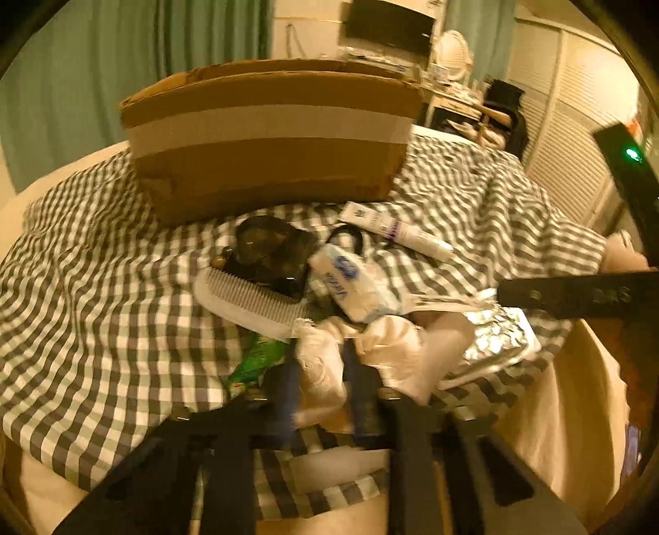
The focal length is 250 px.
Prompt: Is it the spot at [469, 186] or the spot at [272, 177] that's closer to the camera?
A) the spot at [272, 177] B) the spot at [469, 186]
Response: A) the spot at [272, 177]

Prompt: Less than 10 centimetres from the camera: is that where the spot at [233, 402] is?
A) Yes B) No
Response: A) Yes

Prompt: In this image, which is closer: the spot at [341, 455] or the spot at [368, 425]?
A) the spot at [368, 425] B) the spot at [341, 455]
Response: A) the spot at [368, 425]

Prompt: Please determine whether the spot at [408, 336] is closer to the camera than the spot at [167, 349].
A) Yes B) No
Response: A) Yes

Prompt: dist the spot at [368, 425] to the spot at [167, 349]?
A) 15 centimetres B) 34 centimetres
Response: A) 15 centimetres

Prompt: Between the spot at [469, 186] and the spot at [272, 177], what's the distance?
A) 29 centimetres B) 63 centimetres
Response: A) 29 centimetres

